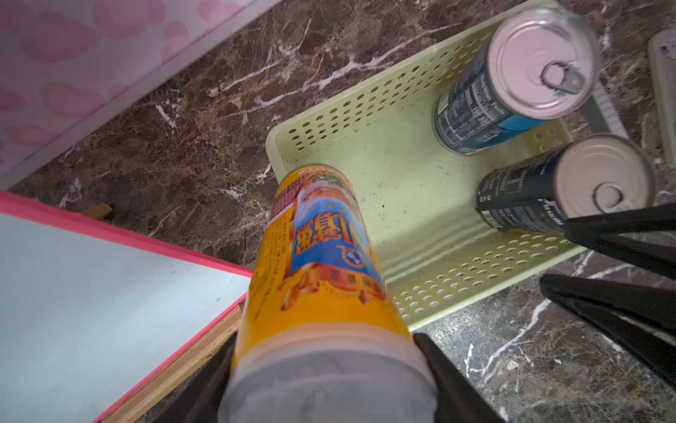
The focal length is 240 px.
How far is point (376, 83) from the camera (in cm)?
22.2
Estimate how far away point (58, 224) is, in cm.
10.5
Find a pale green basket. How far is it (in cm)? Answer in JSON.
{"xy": [447, 259], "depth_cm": 29.0}
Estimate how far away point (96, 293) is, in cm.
14.2
